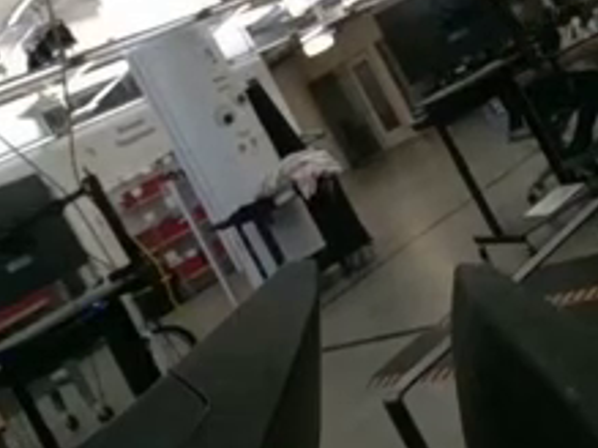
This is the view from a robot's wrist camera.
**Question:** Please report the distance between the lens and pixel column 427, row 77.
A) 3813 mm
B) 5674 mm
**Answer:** A)

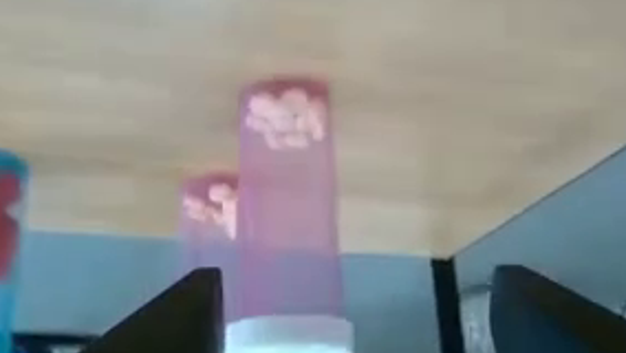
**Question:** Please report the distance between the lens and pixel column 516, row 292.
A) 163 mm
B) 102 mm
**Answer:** B)

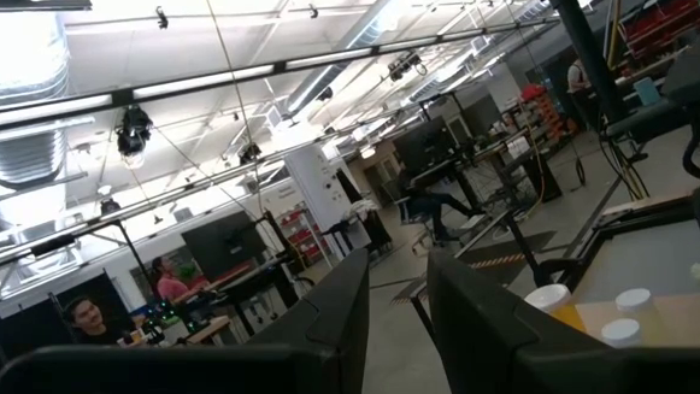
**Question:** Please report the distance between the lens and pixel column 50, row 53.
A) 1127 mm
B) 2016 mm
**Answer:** B)

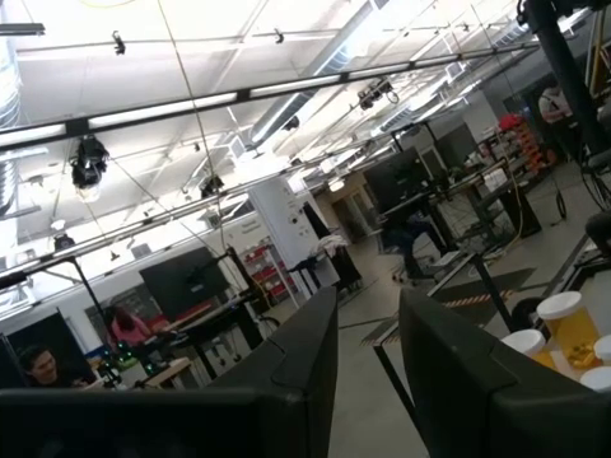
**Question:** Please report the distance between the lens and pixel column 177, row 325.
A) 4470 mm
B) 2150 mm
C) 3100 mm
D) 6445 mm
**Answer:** C)

